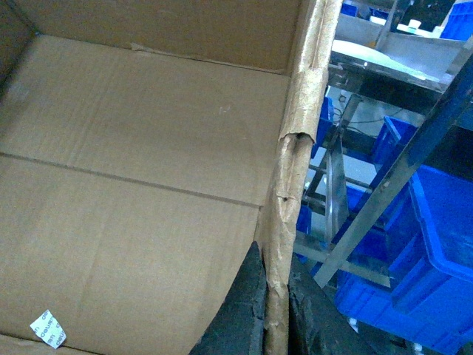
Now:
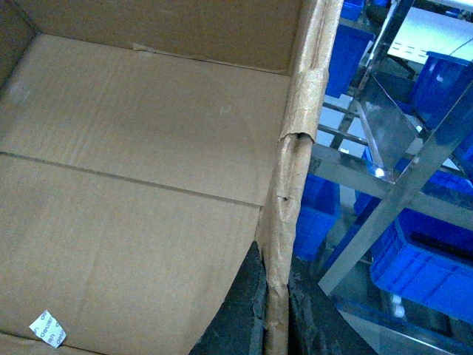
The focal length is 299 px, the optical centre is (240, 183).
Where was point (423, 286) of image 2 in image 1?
[371, 312]
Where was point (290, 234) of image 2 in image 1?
on the gripper
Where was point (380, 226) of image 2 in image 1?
[326, 278]
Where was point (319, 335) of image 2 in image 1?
on the gripper
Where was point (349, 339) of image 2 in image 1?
on the gripper
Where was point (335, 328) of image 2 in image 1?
on the gripper
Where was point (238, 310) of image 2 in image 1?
on the gripper
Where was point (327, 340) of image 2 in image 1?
on the gripper
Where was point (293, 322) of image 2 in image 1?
on the gripper
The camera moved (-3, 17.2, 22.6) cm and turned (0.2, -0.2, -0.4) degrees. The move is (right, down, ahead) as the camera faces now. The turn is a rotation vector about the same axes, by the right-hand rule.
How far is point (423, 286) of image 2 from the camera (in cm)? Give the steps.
Same point in image 1: (371, 312)
Lens distortion: small
With the camera's turn undone = (371, 312) rotated by (-0.2, 0.2, 0.4) degrees = (372, 314)
Shift in x = 372 - 423 = -51 px
Pixels from centre = 372 - 240 = 132 px
Depth = (focal length × move right - pixels from centre × move ahead) / shift = (299 × (-3) - 132 × 22.6) / (-51) = (-897 - 2983.2) / (-51) = -3880.2 / (-51) = 76.1 cm
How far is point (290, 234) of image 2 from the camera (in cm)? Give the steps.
Same point in image 1: it moves with the camera, so can't triangulate
Estimated depth ≈ 7.9 cm
